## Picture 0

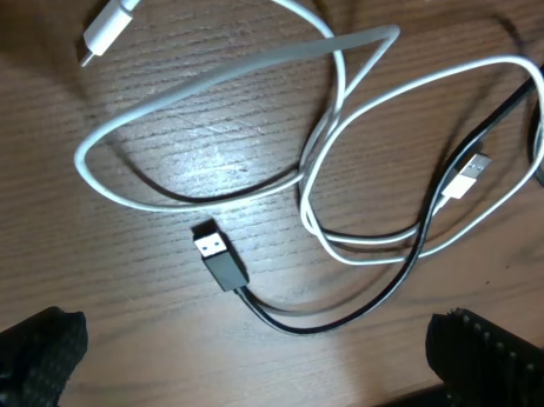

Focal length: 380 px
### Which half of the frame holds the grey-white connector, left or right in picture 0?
Left

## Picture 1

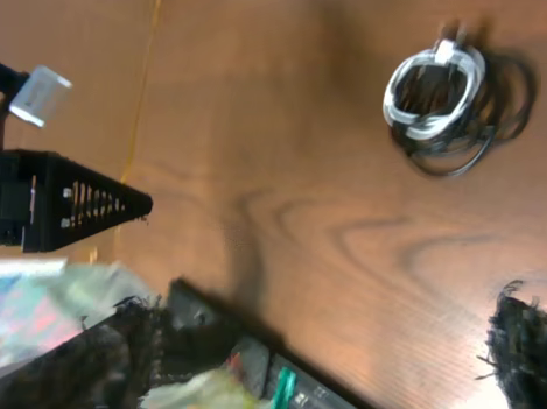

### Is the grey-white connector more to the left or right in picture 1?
Left

